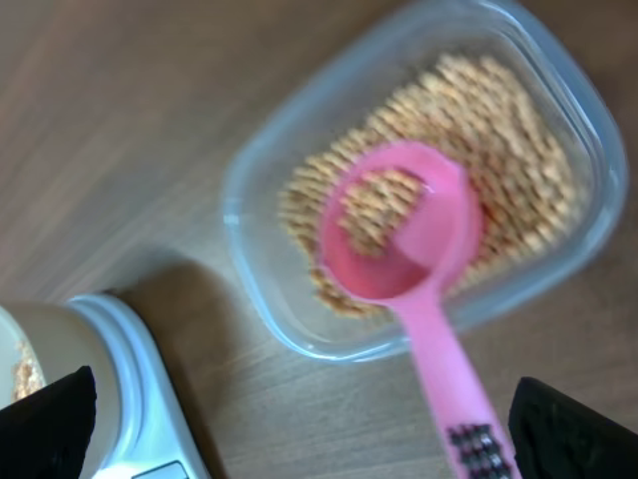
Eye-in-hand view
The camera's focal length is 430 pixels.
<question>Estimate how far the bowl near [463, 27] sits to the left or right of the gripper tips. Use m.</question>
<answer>right by 0.061m</answer>
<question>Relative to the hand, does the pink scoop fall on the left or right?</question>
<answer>right</answer>
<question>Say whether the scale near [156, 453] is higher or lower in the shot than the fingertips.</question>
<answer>lower</answer>
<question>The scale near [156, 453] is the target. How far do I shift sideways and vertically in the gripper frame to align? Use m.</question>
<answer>left by 0.116m, then down by 0.219m</answer>
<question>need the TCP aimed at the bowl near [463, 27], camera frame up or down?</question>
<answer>up</answer>
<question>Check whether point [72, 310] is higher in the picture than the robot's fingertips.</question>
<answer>yes</answer>
